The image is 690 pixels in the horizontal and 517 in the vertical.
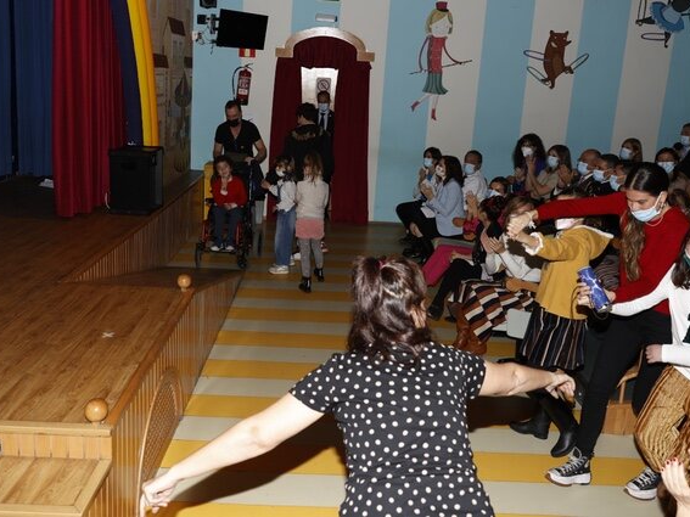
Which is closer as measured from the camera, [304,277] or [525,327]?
[525,327]

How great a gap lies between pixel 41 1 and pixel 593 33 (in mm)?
7136

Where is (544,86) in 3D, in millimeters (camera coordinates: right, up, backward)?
(2737, 2353, -11178)

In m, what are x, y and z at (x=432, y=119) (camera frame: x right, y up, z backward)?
(1.20, 1.90, -11.17)

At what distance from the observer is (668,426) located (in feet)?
12.4

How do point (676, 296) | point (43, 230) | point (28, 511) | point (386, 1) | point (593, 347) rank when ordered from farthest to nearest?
point (386, 1) > point (43, 230) > point (593, 347) > point (676, 296) > point (28, 511)

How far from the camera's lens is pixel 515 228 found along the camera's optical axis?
165 inches

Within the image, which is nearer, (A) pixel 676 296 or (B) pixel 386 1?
(A) pixel 676 296

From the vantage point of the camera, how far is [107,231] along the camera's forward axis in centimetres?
687

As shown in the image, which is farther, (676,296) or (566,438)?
(566,438)

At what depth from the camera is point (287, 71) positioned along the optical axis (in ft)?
35.8

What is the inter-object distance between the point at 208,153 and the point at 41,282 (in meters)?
6.21

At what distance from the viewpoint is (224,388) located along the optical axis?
546 cm

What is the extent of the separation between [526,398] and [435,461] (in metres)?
3.55

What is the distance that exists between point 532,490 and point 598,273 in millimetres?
1975

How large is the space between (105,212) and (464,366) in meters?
6.13

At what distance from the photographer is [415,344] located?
7.41ft

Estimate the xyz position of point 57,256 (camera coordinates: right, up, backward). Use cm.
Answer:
(-211, 2, -599)

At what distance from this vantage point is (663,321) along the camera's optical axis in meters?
3.98

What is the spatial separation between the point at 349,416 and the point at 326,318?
490 cm

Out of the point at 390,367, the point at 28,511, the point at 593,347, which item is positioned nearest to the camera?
the point at 390,367

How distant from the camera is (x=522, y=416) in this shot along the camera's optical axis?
5.19 metres

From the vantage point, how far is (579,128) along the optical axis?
11296 millimetres
